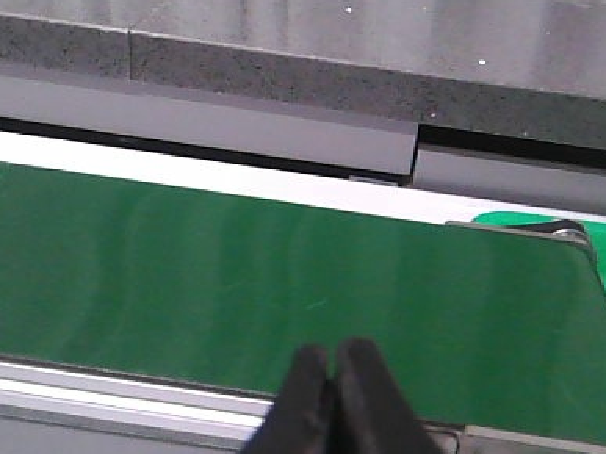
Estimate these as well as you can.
Prompt: Which of the point at x=547, y=135 and the point at x=126, y=381 is the camera farther from?
Response: point at x=547, y=135

Prompt: What's nearer the camera in this picture, the point at x=266, y=183 or the point at x=537, y=216?
Response: point at x=537, y=216

Prompt: Depth of the point at x=33, y=146 from the viewer, in cm? Number only.
Response: 57.3

Prompt: Please report the distance between the lens and the point at x=191, y=86. Answer in cm. Number only.
Response: 55.0

Prompt: Depth estimate for the point at x=209, y=255, please. Answer in cm. Number only.
Response: 34.5

Prompt: Distance, the point at x=547, y=135 to the point at x=209, y=255, in cm? Number only.
Response: 29.0

Prompt: What is the distance between the point at x=191, y=86 and the point at x=33, y=146, measured point to point, in cm? Number only.
Response: 12.6

